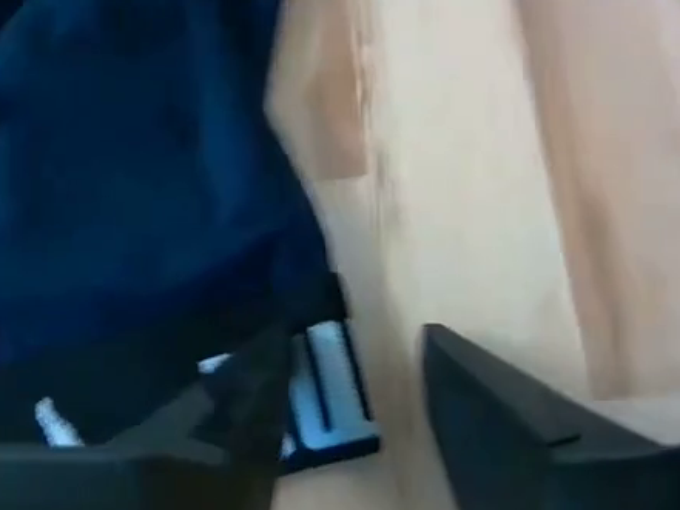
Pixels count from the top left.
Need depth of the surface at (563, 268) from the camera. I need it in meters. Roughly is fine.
0.12 m
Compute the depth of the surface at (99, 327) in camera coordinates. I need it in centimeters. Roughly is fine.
11 cm
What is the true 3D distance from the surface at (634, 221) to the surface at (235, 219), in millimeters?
94 mm
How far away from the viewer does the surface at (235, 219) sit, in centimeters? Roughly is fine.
12 cm
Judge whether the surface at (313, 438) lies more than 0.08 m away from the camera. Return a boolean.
True
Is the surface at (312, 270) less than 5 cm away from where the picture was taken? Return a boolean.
False
